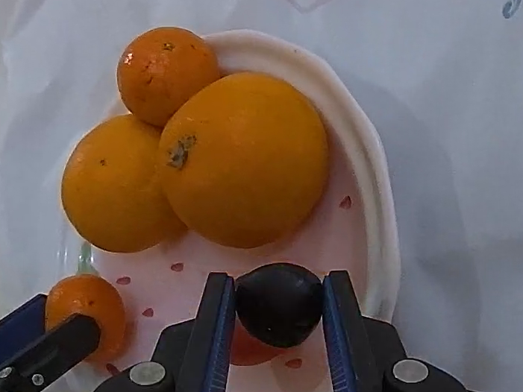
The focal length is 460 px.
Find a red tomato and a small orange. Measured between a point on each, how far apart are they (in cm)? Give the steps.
Red tomato: at (248, 352), depth ≈ 15.3 cm
Small orange: at (166, 65), depth ≈ 17.4 cm
Difference in the image plane ≈ 11.0 cm
Depth difference = 17.4 − 15.3 = 2.1 cm
Straight-line distance = √(difference in the image plane² + depth difference²) = √(11.0² + 2.1²) = 11.2 cm
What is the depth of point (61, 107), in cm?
28.2
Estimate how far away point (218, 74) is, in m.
0.19
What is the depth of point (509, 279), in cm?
11.3
